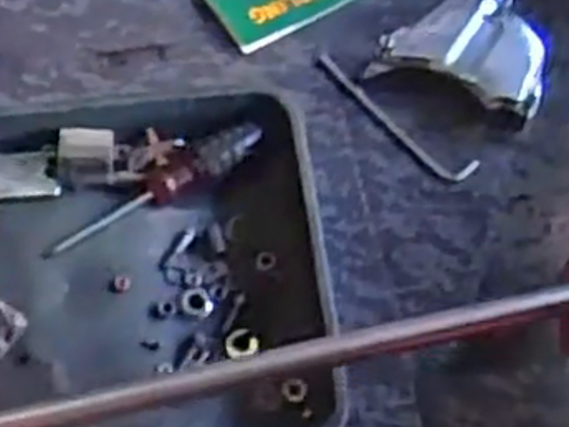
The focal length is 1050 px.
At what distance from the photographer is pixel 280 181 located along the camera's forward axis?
0.788m

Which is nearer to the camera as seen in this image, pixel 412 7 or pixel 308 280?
pixel 308 280

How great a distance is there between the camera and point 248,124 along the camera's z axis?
78.8 centimetres

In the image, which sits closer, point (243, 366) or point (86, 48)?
point (243, 366)

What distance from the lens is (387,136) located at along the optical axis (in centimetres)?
81.9

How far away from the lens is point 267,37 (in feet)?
2.790

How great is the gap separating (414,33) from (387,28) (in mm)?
27

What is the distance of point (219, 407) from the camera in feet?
2.401

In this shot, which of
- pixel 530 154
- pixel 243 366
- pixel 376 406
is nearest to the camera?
pixel 243 366

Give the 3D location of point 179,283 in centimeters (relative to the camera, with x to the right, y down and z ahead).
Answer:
(-7.7, 5.1, 76.5)

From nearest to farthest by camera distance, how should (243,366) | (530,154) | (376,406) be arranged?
(243,366), (376,406), (530,154)

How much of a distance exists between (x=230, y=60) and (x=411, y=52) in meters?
0.140

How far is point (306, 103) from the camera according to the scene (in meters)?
0.827

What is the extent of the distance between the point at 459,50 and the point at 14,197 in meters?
0.358

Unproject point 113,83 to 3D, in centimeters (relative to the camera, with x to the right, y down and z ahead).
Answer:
(-13.8, -10.5, 83.1)

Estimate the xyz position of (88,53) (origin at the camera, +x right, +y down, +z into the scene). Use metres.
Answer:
(-0.160, -0.130, 0.840)

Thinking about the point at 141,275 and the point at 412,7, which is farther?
the point at 412,7

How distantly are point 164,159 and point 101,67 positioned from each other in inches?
4.36

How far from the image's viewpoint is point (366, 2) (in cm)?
86.8

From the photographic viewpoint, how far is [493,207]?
0.808 m

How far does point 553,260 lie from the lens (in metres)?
0.799

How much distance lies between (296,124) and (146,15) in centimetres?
16.3

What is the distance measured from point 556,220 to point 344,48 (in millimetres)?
203
